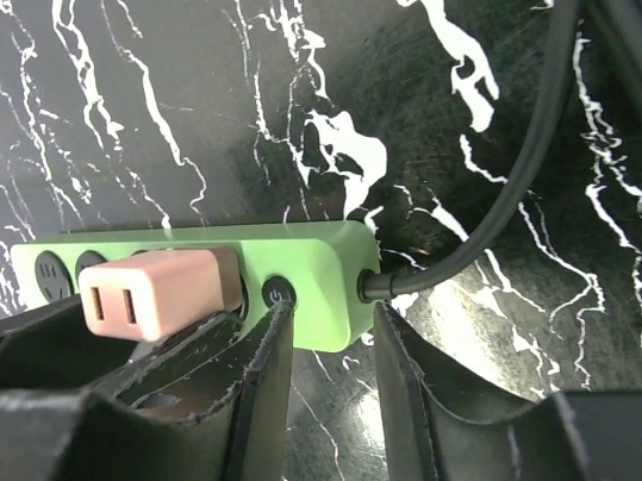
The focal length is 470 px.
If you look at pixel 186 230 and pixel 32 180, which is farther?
pixel 32 180

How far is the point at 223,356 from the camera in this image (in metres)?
0.10

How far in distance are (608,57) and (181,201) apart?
19.5 centimetres

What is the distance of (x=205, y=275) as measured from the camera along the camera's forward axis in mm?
171

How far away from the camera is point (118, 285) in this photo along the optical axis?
0.16m

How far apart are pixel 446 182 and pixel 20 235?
324 millimetres

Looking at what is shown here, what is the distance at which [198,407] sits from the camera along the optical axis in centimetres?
7.0

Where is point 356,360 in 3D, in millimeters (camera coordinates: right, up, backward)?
(16, -54, -209)

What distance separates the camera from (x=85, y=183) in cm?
28.8

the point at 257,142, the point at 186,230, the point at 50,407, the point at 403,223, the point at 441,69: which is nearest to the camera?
the point at 50,407

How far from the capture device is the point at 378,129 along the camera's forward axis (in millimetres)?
176

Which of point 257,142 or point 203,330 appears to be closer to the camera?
point 203,330

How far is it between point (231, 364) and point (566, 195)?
117mm

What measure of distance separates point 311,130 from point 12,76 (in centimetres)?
22.7

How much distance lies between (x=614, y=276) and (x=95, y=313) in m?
0.18

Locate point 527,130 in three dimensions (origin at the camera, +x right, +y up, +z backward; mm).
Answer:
(66, 35, -148)

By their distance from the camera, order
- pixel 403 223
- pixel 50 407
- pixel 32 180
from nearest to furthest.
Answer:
pixel 50 407, pixel 403 223, pixel 32 180

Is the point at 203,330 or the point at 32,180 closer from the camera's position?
the point at 203,330

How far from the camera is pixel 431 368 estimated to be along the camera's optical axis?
0.293 feet

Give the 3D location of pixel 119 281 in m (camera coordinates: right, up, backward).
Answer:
(-0.068, -0.014, -0.158)

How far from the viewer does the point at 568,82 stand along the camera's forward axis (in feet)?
0.42

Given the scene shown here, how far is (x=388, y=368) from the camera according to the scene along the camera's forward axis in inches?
4.07

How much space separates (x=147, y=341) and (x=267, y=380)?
7.9 cm
